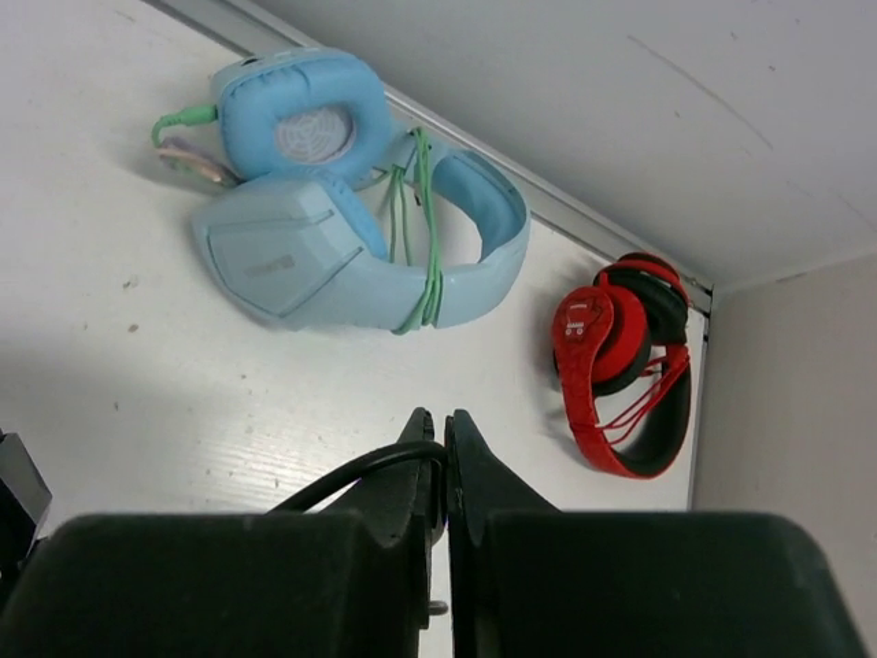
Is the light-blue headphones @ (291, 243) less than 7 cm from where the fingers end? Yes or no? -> No
